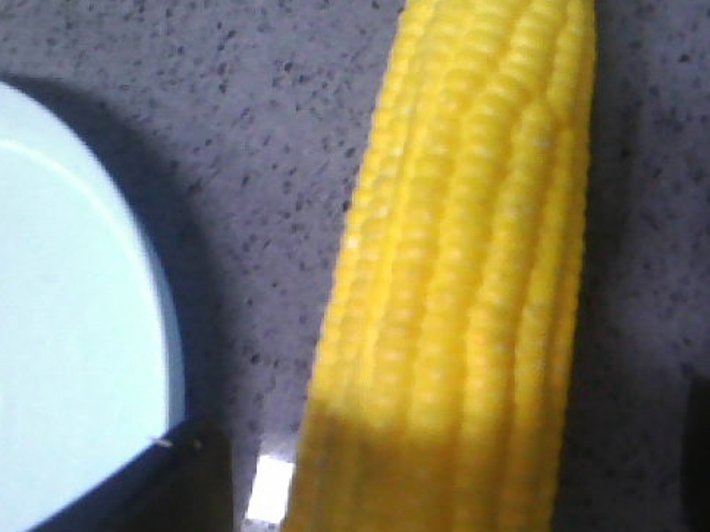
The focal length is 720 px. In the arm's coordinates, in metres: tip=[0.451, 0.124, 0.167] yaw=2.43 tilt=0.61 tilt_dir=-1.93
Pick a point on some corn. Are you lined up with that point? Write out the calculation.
Corn: pixel (417, 523)
Spot straight below the gripper: (472, 462)
Error right in the picture ≈ -0.009 m
Error up in the picture ≈ -0.011 m
Picture right, in the arm's axes = (cos(yaw), sin(yaw)) = (cos(2.43), sin(2.43)) = (-0.757, 0.653)
Picture up, in the arm's axes = (-sin(yaw), cos(yaw)) = (-0.653, -0.757)
Move = error right · picture right + error up · picture up = -0.009 · (-0.757, 0.653) + (-0.011) · (-0.653, -0.757) = (0.014, 0.002) m
New position = tip + move = (0.451, 0.124) + (0.014, 0.002) = (0.465, 0.126) m
Length of the move = √(0.014² + 0.002²) = 0.014 m
Lined up (within 0.02 m)? 0.014 < 0.02, so yes
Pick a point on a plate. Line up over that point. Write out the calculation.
Plate: pixel (81, 349)
Spot straight below the gripper: (472, 462)
Error right in the picture ≈ -0.109 m
Error up in the picture ≈ 0.026 m
Picture right, in the arm's axes = (cos(yaw), sin(yaw)) = (cos(2.43), sin(2.43)) = (-0.757, 0.653)
Picture up, in the arm's axes = (-sin(yaw), cos(yaw)) = (-0.653, -0.757)
Move = error right · picture right + error up · picture up = -0.109 · (-0.757, 0.653) + 0.026 · (-0.653, -0.757) = (0.066, -0.091) m
New position = tip + move = (0.451, 0.124) + (0.066, -0.091) = (0.517, 0.033) m
Length of the move = √(0.066² + (-0.091)²) = 0.112 m
Lined up to begin with (within 0.02 m)? 0.112 ≥ 0.02, so no
